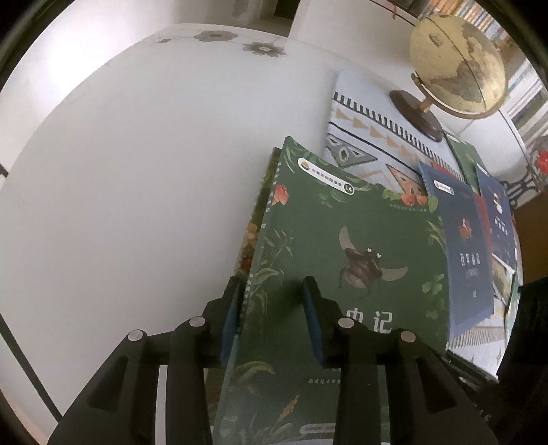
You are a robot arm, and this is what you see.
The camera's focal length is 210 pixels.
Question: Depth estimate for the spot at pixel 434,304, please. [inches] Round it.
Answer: 5 in

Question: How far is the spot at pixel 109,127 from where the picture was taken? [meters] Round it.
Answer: 0.16 m

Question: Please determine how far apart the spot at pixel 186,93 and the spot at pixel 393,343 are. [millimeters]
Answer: 279 mm

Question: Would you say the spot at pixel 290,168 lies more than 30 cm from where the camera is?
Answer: no

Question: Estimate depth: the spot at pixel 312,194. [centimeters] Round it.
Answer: 15 cm

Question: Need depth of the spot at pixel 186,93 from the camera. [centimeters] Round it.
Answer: 19 cm

